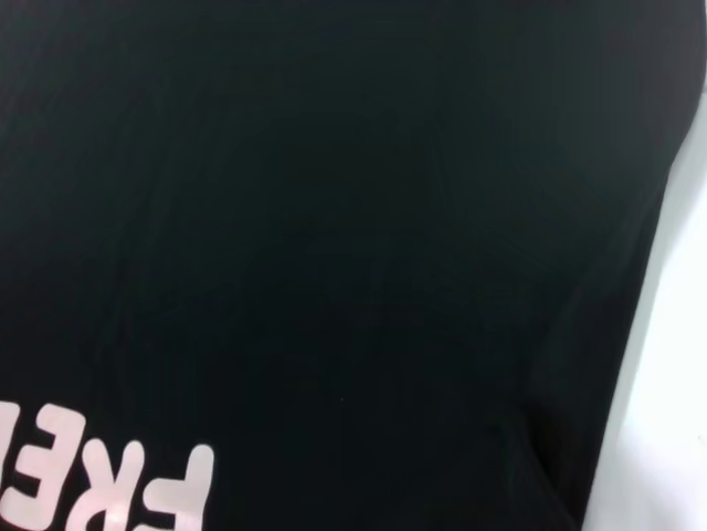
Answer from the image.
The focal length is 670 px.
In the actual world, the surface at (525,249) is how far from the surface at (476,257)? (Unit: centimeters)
2.0 cm
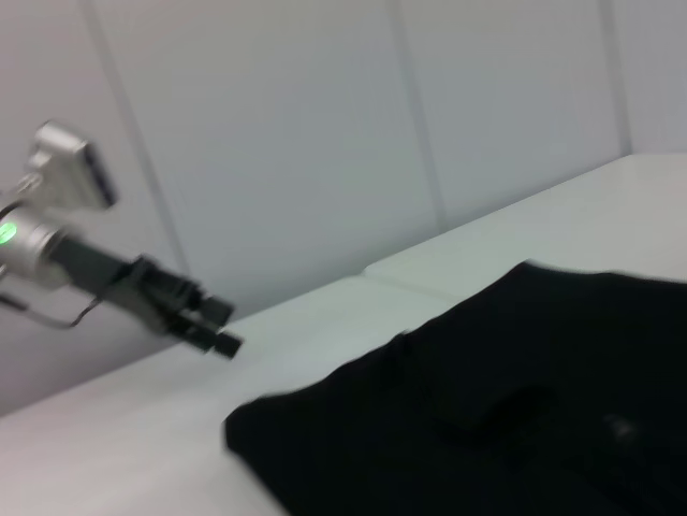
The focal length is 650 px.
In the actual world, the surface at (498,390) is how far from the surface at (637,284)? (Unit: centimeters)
22.1 cm
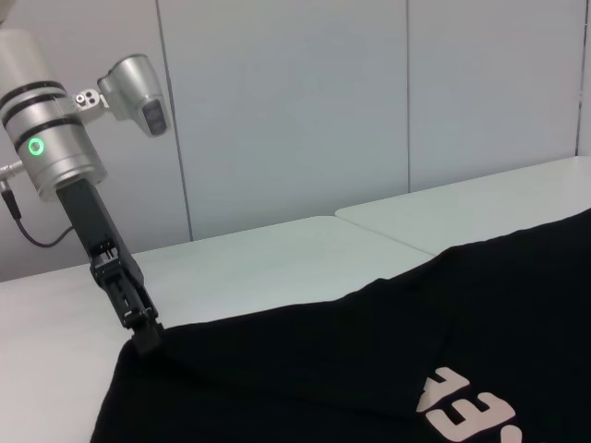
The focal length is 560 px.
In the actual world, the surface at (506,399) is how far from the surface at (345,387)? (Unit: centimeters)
11.1 cm
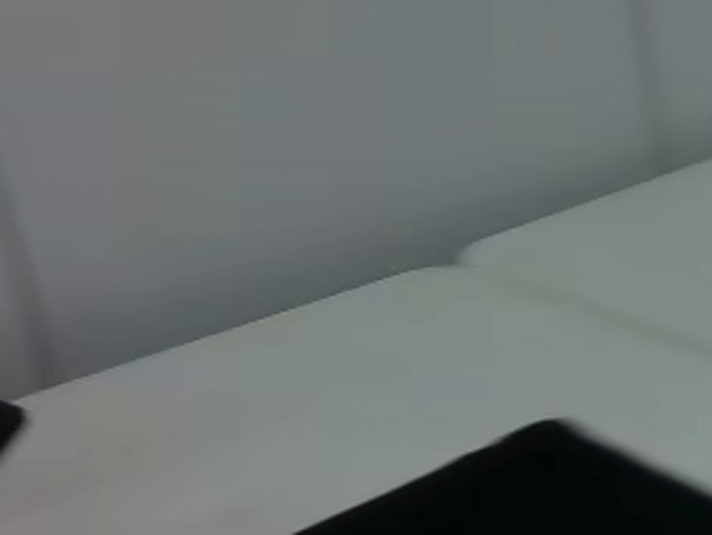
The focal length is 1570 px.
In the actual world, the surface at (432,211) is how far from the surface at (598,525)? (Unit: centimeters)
41.1 cm
